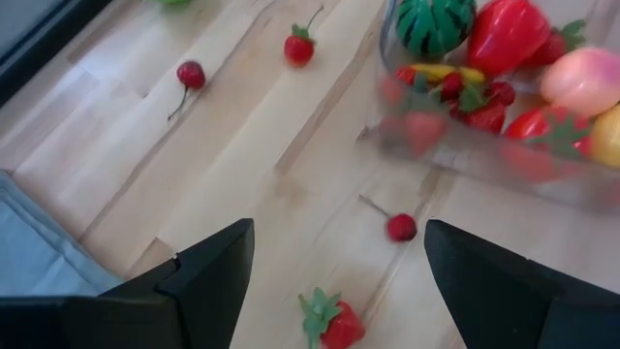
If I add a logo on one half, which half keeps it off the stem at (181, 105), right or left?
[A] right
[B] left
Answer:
A
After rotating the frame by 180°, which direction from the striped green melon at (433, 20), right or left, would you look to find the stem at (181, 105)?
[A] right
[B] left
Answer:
A
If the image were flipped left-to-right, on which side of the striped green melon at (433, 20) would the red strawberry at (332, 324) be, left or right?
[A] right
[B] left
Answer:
A
